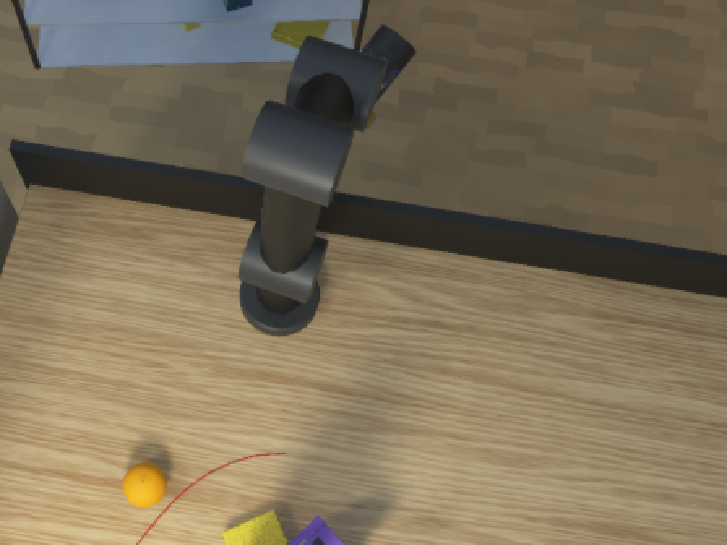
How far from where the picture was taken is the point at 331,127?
112.3 cm

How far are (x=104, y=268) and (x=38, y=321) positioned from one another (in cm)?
14.8

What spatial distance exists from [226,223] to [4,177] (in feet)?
3.18

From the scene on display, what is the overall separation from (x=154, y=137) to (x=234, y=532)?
130.7cm

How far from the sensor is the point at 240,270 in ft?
4.60

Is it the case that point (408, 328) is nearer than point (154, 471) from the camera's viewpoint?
No

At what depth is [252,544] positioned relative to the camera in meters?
1.41

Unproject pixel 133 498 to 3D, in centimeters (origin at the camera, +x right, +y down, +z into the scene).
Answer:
(-35.4, 34.9, 138.9)

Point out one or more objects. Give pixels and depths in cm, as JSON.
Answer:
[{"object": "sponge", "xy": [255, 536], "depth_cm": 141.5}]

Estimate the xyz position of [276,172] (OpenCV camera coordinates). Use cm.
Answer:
(-10.7, -12.4, 111.8)

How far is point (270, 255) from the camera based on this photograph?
4.437 ft

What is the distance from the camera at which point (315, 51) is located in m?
1.22

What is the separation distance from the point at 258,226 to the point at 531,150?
131.1cm

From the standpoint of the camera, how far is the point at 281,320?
1.55 metres

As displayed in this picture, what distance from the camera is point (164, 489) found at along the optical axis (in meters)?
1.41

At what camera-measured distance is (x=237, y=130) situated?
8.018ft
